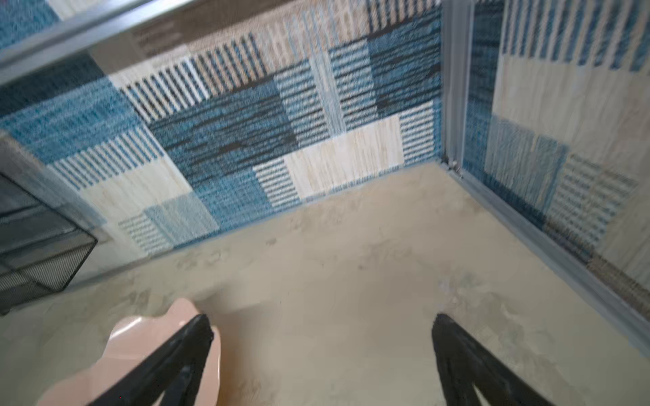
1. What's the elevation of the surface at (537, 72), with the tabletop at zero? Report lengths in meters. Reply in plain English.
The surface at (537, 72) is 0.165 meters above the tabletop.
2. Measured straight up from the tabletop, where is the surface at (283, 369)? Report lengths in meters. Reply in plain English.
The surface at (283, 369) is 0.000 meters above the tabletop.
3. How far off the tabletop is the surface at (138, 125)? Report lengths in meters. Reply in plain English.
The surface at (138, 125) is 0.248 meters above the tabletop.
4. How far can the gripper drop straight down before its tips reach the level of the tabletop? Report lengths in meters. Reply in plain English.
The fingertips are 0.208 meters off the tabletop.
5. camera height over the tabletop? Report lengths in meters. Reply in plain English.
The lens's height over the tabletop is 0.301 meters.
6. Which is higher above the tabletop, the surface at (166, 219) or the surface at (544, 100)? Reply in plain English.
The one that's higher is the surface at (544, 100).
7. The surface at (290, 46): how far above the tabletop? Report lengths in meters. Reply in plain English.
Measured up from the tabletop, the surface at (290, 46) is at 0.270 meters.
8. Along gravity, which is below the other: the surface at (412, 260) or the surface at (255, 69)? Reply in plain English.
Of the surface at (412, 260) and the surface at (255, 69), the surface at (412, 260) is lower.
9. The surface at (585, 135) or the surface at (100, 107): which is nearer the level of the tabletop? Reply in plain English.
The one that's lower is the surface at (585, 135).
